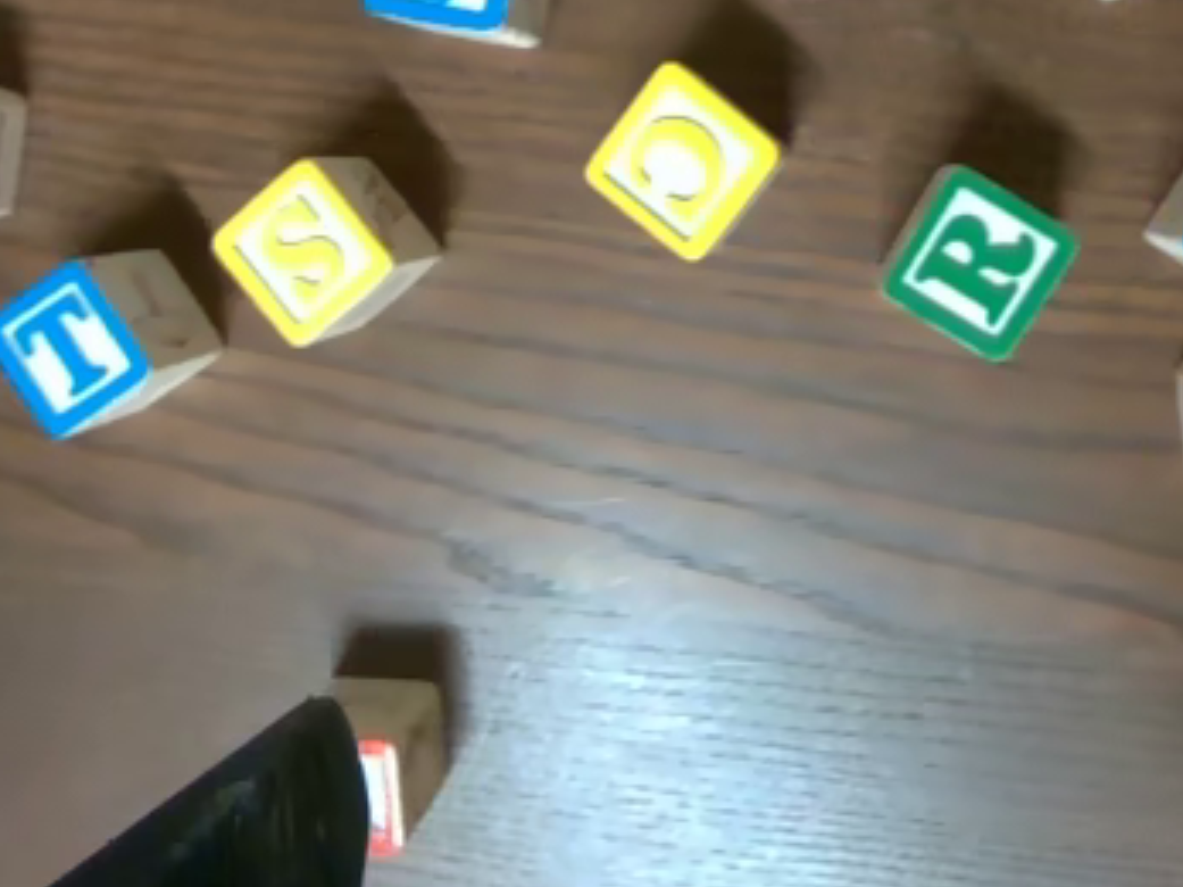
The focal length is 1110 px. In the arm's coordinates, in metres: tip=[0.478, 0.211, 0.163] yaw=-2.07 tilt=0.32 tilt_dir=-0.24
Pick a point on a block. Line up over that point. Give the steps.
Block: at (103, 336)
Going straight down, the gripper lands at: (818, 424)
Gap right in the picture: about -0.155 m
Gap up in the picture: about 0.021 m
Picture right, in the arm's axes = (cos(yaw), sin(yaw)) = (cos(-2.07), sin(-2.07)) = (-0.479, -0.878)
Picture up, in the arm's axes = (-sin(yaw), cos(yaw)) = (0.878, -0.479)
Move = gap right * picture right + gap up * picture up = -0.155 * (-0.479, -0.878) + 0.021 * (0.878, -0.479) = (0.093, 0.126) m
Goal = tip + move = (0.478, 0.211) + (0.093, 0.126) = (0.571, 0.337) m
Distance to move = sqrt(0.093^2 + 0.126^2) = 0.157 m
Lined up already (within 0.02 m)? 0.157 >= 0.02, so no
